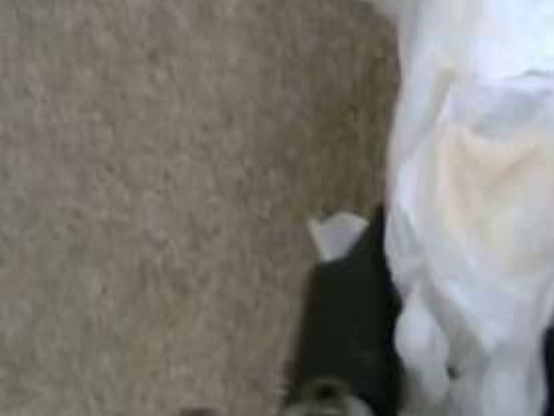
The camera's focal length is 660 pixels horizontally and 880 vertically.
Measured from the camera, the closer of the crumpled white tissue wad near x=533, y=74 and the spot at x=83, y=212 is the crumpled white tissue wad near x=533, y=74.
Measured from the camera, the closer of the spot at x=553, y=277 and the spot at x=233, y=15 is the spot at x=553, y=277.
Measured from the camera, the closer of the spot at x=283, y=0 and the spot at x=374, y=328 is the spot at x=374, y=328.
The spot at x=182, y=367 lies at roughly 15.9 cm from the camera.
